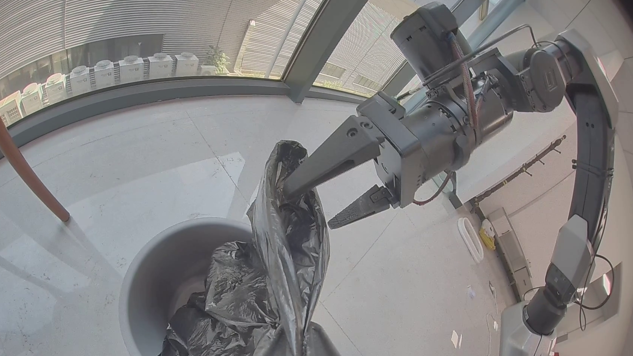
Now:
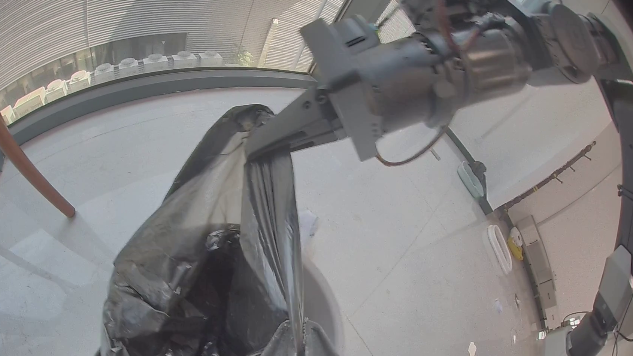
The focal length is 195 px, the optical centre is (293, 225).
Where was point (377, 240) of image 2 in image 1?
[347, 234]
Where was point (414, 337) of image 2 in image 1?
[385, 319]
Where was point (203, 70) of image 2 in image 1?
[184, 79]
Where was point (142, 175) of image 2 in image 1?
[131, 181]
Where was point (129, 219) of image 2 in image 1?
[121, 222]
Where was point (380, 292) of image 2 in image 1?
[351, 280]
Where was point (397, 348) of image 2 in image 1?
[370, 330]
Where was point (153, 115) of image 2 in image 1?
[137, 124]
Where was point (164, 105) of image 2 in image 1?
[147, 114]
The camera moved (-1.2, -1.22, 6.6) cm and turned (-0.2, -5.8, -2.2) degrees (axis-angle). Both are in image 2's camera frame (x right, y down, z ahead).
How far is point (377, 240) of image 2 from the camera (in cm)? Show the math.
Match in image 1: (347, 234)
Lens distortion: small
Without the rotation = (347, 234) rotated by (0.2, 5.8, 2.2) degrees = (369, 236)
Parallax in x = 369 - 377 = -8 px, too small to triangulate
Depth by eye ≈ 64.7 cm
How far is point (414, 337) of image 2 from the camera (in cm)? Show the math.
Match in image 1: (385, 319)
Lens distortion: too large to triangulate
Depth by eye ≈ 51.9 cm
